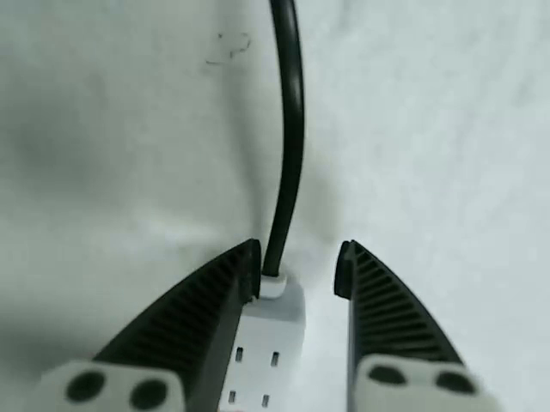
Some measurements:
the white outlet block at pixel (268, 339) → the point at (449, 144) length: 9.0 centimetres.
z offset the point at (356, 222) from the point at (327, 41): 2.6 centimetres.
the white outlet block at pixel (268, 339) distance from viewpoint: 14.0 centimetres.
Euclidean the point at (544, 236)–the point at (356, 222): 6.7 centimetres.
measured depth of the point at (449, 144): 12.5 centimetres.
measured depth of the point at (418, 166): 12.8 centimetres.
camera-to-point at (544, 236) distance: 14.0 centimetres.
